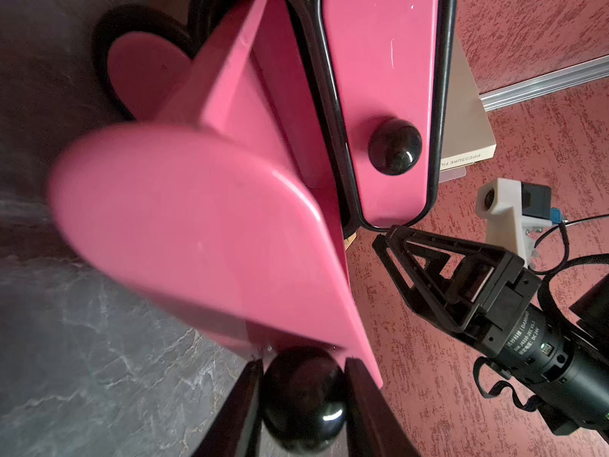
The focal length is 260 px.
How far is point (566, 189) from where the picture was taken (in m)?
0.623

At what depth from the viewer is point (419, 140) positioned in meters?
0.146

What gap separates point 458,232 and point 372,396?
71.1 centimetres

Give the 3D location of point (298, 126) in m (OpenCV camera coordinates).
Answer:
(-0.005, -0.067, 0.179)

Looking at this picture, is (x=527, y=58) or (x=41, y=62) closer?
(x=41, y=62)

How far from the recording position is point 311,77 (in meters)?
0.143

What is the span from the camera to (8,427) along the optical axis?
0.284 feet

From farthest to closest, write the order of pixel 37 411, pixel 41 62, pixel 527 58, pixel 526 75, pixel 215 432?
pixel 526 75, pixel 527 58, pixel 41 62, pixel 37 411, pixel 215 432

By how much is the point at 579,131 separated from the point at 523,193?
0.667 m

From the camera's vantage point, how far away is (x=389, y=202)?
0.203 metres

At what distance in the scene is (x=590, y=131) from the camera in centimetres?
62.6

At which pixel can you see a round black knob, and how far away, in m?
(304, 395), 0.077 m

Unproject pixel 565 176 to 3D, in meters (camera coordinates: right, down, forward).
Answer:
(0.639, -0.120, 0.628)

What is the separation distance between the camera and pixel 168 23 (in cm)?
11.8

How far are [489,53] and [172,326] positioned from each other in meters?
0.720

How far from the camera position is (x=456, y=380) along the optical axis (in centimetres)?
62.8

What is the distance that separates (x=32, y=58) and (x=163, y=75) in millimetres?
51

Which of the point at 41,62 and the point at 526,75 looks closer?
the point at 41,62
